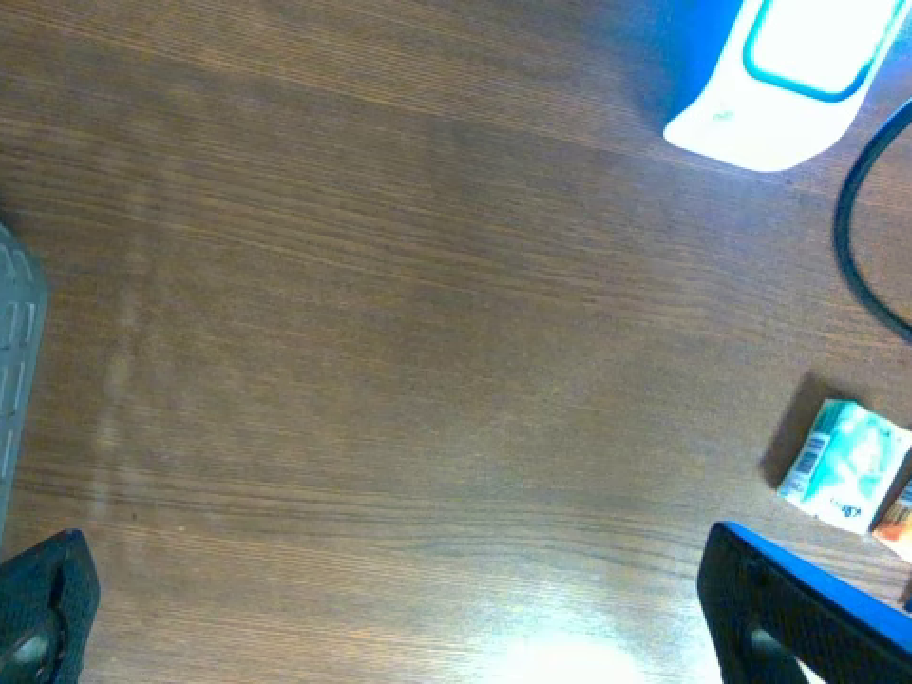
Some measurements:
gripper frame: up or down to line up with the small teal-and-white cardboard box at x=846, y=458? In the gripper's own frame, the vertical direction toward the small teal-and-white cardboard box at x=846, y=458 is down.
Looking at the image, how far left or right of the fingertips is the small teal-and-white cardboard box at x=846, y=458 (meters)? For the small teal-and-white cardboard box at x=846, y=458: 0.287 meters to the right.
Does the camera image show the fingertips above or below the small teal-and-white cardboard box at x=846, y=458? In the camera image, the fingertips are below the small teal-and-white cardboard box at x=846, y=458.
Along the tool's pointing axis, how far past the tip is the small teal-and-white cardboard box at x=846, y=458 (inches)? Approx. 10.0 inches.
